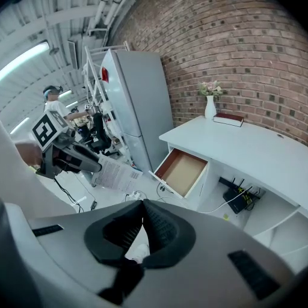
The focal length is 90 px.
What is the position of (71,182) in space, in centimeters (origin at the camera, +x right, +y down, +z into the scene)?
(-192.6, 69.7, 159.7)

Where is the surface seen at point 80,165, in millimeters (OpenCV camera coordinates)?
(-174, 28, 176)

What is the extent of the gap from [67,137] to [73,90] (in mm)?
5094

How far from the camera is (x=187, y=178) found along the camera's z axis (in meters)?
0.649

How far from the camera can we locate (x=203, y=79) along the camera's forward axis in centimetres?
69.6

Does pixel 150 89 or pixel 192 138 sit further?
pixel 150 89

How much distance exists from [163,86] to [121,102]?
52.7 cm

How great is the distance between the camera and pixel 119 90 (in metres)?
0.723

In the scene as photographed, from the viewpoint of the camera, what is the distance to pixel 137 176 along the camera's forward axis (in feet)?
0.849

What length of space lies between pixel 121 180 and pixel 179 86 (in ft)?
3.863

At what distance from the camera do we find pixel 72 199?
1.178 m

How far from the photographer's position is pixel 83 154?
18.7cm

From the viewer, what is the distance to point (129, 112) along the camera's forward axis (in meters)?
0.828

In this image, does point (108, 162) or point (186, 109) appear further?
point (186, 109)

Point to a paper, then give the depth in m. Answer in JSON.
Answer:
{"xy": [117, 175], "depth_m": 0.234}

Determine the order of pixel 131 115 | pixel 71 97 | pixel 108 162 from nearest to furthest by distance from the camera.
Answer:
pixel 108 162 < pixel 131 115 < pixel 71 97

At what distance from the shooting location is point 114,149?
2.329m

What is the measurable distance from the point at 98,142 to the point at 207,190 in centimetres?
203.2
